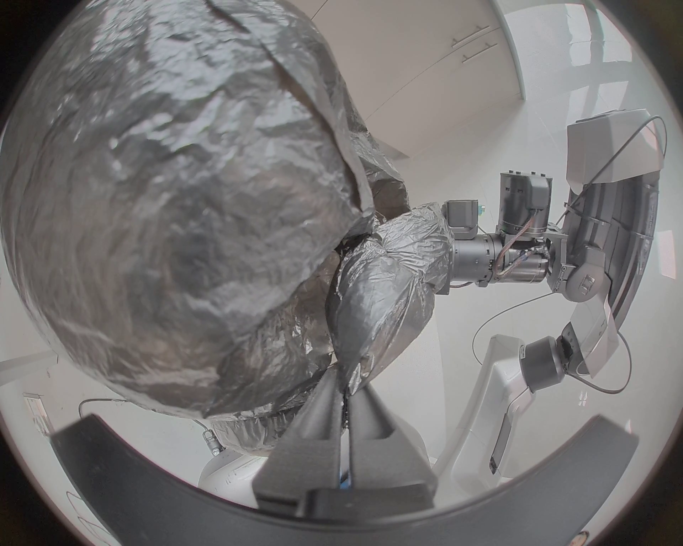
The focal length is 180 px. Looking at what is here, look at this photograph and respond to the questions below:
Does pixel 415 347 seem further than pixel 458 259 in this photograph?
Yes

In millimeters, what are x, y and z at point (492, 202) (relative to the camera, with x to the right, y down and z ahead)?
(647, -305, 624)

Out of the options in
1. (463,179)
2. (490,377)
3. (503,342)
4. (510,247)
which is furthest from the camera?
(463,179)

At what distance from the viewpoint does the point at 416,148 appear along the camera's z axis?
808 mm

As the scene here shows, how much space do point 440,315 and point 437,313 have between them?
2.1cm

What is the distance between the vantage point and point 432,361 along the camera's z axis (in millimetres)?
853

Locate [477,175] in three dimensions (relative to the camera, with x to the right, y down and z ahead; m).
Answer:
(0.607, -0.437, 0.646)

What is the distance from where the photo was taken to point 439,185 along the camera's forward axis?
0.800 metres

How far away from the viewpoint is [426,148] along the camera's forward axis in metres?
0.803

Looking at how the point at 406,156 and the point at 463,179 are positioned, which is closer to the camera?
the point at 463,179

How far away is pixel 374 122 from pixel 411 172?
39.4 centimetres

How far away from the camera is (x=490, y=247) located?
16.0 cm

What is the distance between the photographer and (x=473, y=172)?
657 millimetres

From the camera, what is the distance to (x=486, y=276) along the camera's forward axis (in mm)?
172

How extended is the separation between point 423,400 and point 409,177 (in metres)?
1.187

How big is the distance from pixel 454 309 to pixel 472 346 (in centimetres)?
21.1

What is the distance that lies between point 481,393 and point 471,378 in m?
0.866

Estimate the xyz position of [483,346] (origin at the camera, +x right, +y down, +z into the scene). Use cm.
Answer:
(68.8, 35.5, 72.2)

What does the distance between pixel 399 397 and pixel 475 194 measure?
95.4 cm

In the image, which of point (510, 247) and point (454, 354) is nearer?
point (510, 247)

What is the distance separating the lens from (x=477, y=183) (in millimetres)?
654

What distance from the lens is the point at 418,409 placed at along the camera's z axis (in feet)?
2.424

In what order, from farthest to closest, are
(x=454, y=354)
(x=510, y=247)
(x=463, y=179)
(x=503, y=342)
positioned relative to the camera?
(x=454, y=354), (x=463, y=179), (x=503, y=342), (x=510, y=247)
